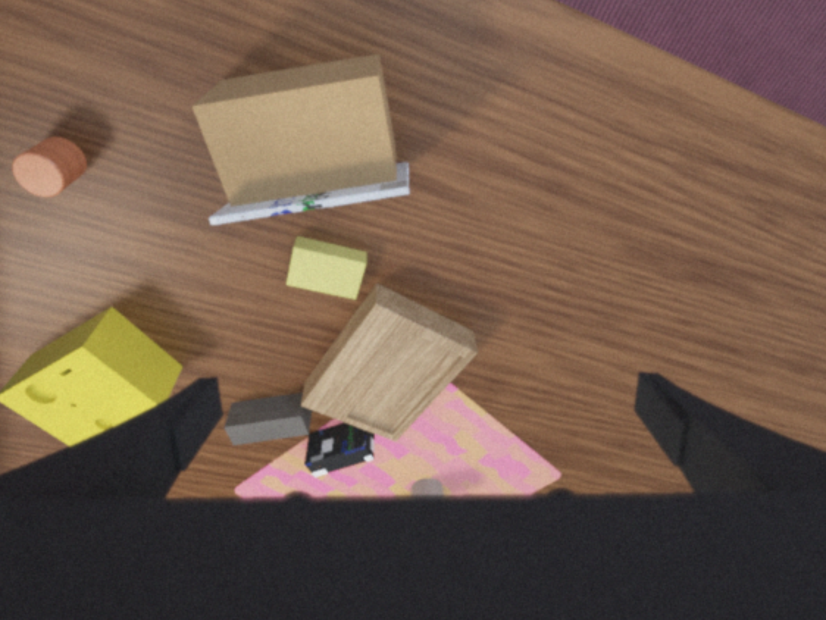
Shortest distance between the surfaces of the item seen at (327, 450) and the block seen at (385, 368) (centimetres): 1.1
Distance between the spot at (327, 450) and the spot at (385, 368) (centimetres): 12.8
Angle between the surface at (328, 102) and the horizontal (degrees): 0
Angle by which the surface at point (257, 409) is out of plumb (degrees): 0
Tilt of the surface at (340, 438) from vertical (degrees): 0
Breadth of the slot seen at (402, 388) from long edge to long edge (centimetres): 5.3
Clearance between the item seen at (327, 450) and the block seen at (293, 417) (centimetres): 2.8
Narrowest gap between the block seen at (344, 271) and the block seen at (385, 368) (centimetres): 1.2
